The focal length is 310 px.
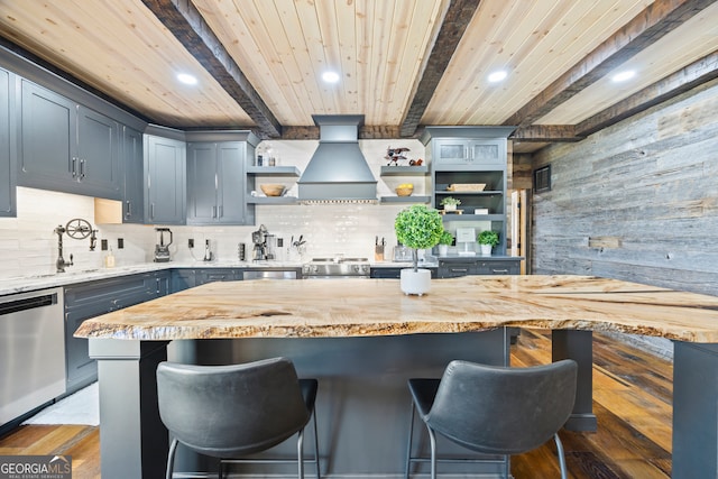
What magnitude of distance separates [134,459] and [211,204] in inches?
130

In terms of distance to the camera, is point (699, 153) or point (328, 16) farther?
point (699, 153)

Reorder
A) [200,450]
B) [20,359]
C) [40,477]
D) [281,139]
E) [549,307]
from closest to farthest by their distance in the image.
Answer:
[200,450], [549,307], [40,477], [20,359], [281,139]

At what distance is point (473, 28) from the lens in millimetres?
2232

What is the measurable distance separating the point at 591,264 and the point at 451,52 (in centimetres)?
345

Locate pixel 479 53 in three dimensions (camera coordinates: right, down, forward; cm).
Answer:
(97, -150, 253)

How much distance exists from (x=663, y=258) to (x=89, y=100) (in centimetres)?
580

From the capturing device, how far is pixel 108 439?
1.17 meters

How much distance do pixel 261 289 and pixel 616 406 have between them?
105 inches

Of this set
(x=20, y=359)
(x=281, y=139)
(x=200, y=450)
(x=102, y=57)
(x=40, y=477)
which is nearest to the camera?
(x=200, y=450)

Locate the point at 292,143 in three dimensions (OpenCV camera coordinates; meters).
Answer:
(-0.94, -1.36, 4.43)

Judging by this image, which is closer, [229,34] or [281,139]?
[229,34]

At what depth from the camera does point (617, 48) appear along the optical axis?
2.33 metres

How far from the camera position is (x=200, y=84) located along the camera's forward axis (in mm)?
2992

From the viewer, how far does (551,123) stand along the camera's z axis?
4156 millimetres

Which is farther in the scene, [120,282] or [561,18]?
[120,282]

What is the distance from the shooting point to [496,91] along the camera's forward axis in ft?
10.4

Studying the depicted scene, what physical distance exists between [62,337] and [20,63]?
6.73 ft

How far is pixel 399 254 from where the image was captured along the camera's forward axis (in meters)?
4.27

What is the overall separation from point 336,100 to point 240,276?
7.58ft

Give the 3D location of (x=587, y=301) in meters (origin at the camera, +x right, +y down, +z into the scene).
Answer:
(1.03, 0.28, 1.42)

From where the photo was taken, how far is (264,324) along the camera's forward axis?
3.53 ft

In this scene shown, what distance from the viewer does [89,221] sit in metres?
3.32
